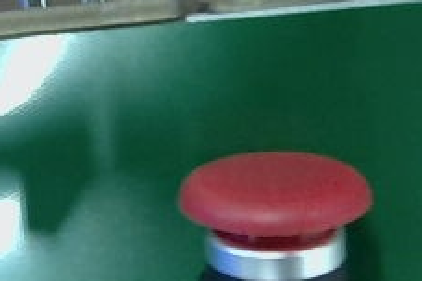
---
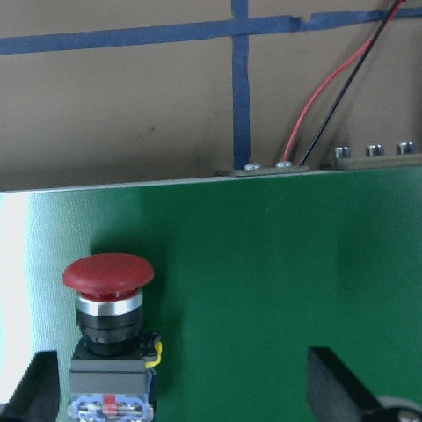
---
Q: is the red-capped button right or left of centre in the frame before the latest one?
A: right
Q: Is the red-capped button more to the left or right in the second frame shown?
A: left
